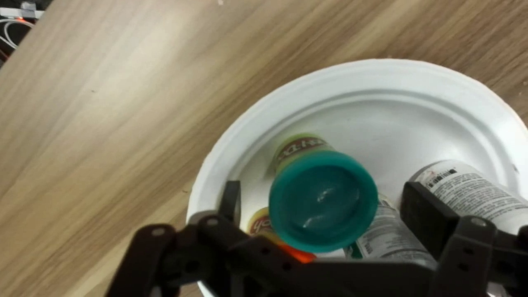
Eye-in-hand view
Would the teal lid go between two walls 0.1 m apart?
Yes.
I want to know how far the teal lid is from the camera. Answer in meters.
Approx. 0.144 m.
